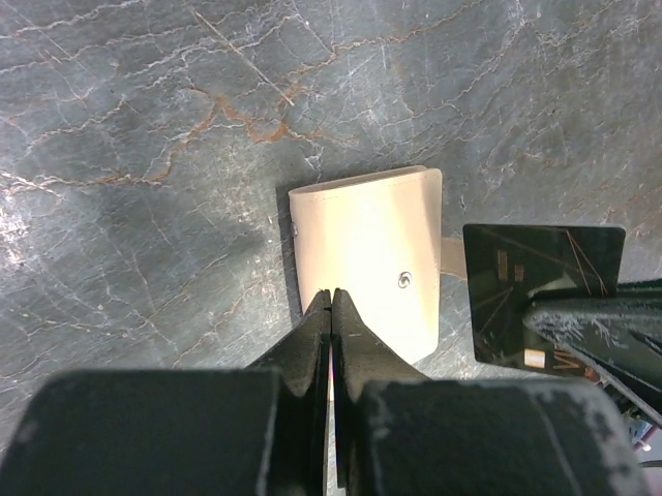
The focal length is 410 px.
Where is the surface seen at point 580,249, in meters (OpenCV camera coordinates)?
(0.087, 0.000, 0.144)

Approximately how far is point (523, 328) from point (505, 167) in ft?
0.350

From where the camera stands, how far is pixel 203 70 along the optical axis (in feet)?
0.474

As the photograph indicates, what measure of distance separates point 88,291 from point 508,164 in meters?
0.225

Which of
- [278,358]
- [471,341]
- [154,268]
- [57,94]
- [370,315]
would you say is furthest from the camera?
[471,341]

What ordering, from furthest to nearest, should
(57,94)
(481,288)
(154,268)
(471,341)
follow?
(471,341), (481,288), (154,268), (57,94)

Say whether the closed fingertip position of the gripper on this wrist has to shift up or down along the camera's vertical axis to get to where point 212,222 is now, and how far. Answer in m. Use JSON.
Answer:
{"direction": "up", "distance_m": 0.030}

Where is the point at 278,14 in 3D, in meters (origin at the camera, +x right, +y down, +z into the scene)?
(-0.022, -0.089, 0.152)

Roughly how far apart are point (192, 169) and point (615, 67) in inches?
11.26

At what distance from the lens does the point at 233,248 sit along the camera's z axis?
0.552ft

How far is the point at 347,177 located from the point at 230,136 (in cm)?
5.6

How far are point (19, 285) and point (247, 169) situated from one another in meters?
0.088

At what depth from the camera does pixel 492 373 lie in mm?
296

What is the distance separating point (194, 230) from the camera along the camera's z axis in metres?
0.158

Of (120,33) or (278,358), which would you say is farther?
(120,33)

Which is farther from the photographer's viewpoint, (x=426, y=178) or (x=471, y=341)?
(x=471, y=341)

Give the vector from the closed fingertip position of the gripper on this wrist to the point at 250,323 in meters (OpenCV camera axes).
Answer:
(-0.037, 0.014, 0.033)

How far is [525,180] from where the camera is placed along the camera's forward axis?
254 mm

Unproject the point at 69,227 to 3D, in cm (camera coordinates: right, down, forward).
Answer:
(-9.1, -0.7, 13.6)

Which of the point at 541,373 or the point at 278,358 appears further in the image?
the point at 541,373

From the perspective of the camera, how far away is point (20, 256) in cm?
13.1

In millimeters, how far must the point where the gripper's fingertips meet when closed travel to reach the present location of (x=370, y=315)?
51

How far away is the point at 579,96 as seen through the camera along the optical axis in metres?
0.260

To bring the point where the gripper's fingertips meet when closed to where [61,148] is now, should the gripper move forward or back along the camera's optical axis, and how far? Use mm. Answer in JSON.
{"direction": "back", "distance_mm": 20}

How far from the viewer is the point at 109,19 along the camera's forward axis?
0.127m

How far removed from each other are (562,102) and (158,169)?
24.0cm

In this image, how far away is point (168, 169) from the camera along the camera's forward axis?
0.483ft
